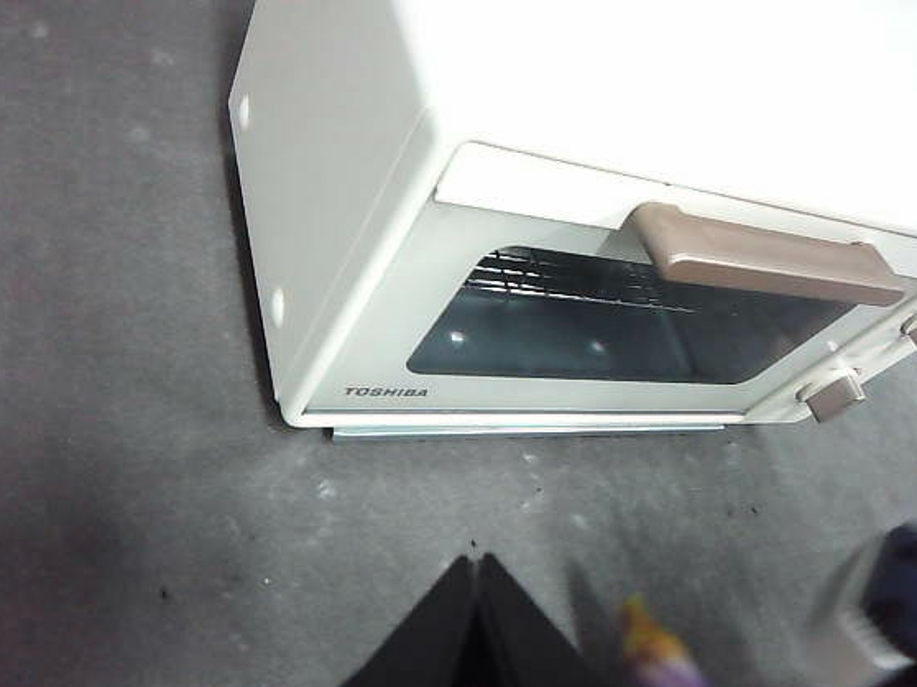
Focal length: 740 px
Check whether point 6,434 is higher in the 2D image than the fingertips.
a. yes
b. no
a
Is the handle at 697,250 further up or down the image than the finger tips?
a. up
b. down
a
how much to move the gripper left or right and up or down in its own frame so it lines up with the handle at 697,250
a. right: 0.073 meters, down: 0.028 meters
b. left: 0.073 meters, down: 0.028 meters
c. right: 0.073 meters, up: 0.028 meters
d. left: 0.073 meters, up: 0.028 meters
c
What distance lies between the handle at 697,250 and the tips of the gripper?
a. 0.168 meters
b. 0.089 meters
a
